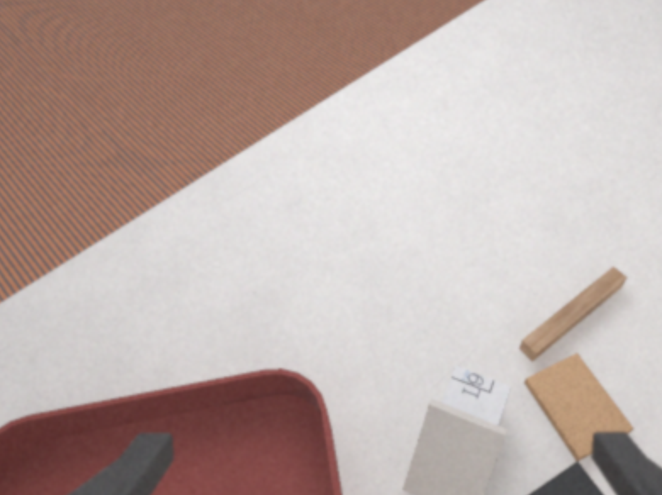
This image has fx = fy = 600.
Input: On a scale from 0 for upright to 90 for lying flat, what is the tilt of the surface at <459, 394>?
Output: 90 deg
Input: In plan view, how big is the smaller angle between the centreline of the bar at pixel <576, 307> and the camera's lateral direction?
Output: 36 deg
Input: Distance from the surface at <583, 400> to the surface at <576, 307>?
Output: 9cm
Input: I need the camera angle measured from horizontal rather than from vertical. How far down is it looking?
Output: 54 deg
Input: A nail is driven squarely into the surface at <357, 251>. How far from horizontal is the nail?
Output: 90 deg
